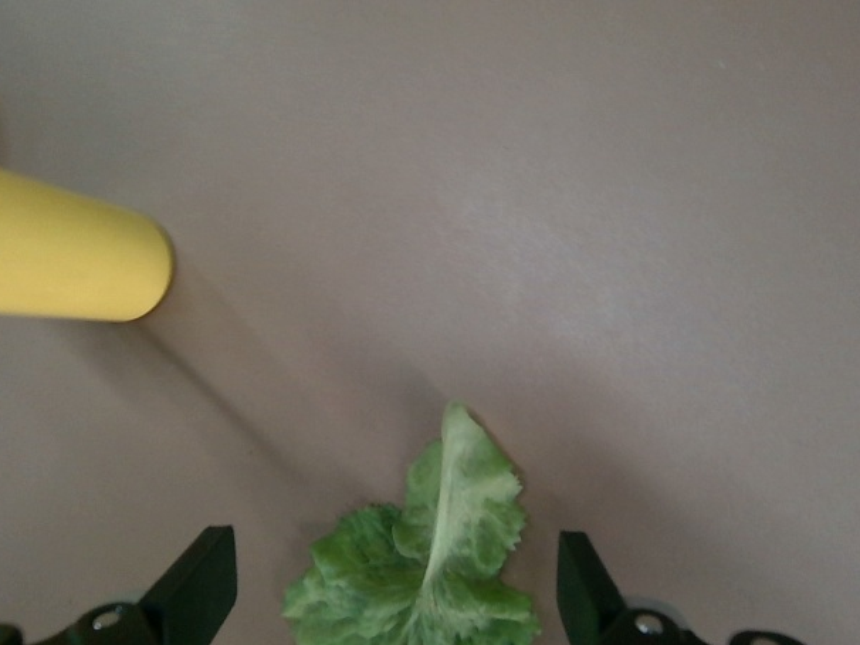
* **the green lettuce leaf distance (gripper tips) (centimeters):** 11.2
